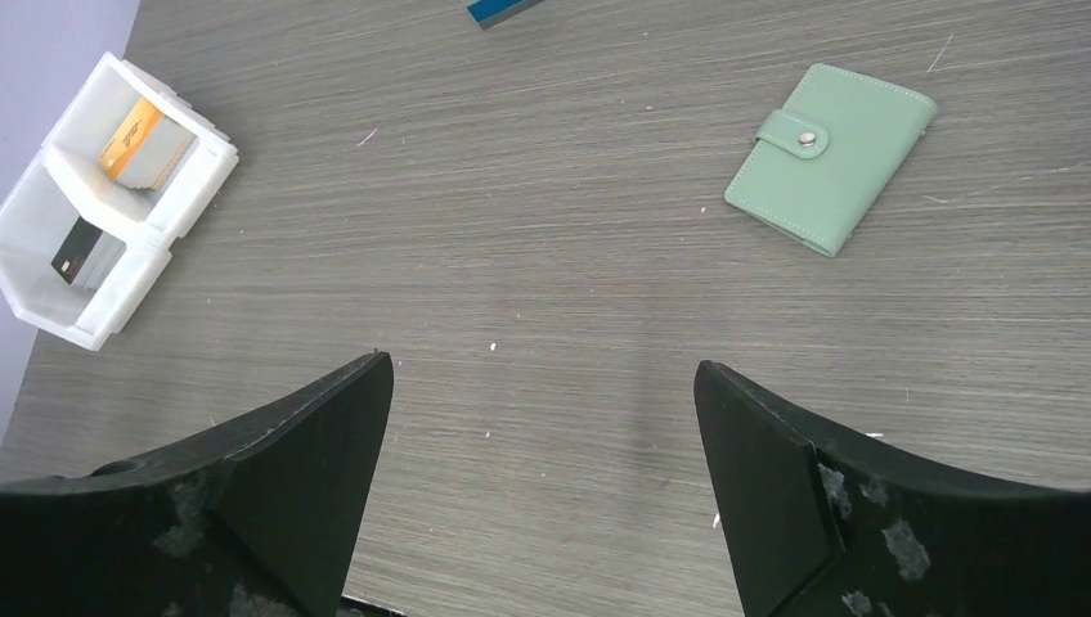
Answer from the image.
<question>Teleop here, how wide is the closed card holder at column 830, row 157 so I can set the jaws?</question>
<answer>3.2 inches</answer>
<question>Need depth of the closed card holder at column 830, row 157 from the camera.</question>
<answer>13.0 inches</answer>
